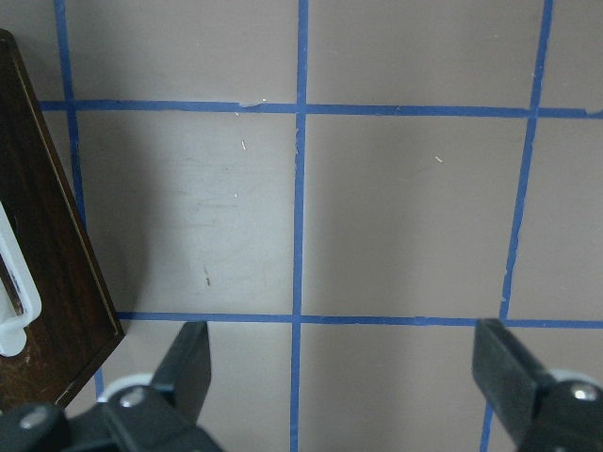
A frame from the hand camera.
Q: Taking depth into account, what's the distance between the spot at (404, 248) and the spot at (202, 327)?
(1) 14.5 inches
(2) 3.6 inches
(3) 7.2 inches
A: (1) 14.5 inches
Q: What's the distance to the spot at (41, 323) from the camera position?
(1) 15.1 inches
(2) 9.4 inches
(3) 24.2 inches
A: (1) 15.1 inches
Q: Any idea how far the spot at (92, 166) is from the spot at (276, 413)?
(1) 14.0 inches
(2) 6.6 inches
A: (1) 14.0 inches
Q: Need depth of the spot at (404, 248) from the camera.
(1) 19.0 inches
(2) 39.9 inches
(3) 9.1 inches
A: (1) 19.0 inches
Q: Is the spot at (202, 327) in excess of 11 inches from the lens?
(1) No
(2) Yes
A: (1) No
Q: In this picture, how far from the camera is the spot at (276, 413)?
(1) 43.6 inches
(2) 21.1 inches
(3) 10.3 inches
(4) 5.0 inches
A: (2) 21.1 inches
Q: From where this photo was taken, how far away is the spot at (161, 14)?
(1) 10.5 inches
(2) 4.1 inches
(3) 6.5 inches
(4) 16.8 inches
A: (4) 16.8 inches
